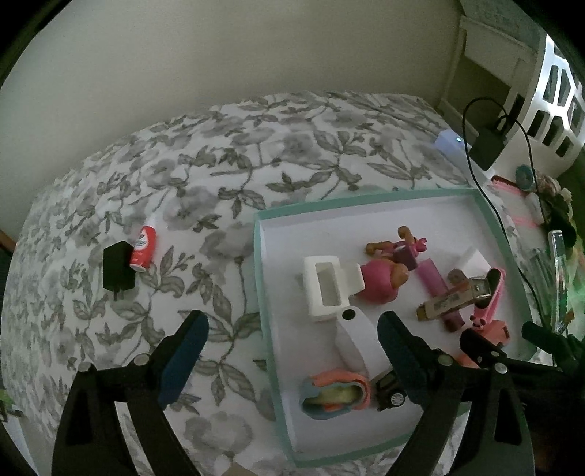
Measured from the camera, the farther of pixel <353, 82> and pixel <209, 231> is pixel <353, 82>.
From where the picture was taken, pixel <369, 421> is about one hundred forty-five millimetres away.
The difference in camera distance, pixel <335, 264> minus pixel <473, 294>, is seventy-five millimetres.
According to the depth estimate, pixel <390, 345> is ninety-four millimetres from the camera.
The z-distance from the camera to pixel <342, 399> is one hundred five millimetres.
